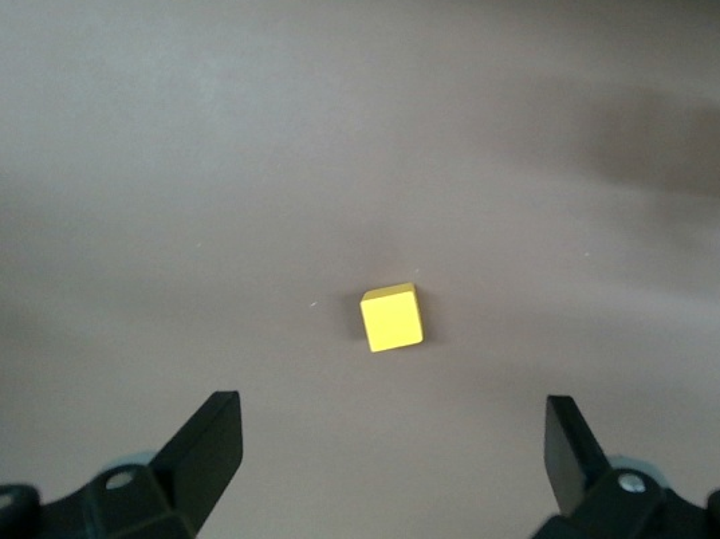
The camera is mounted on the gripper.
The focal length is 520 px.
Q1. How far should the jaws open to grab the block at pixel x=394, y=317? Answer in centimeters. Round it.
A1. I'd put it at 5 cm.

Q2. How far away from the viewer does the block at pixel x=394, y=317 sit? Answer in centimeters. Round it.
A2. About 48 cm.

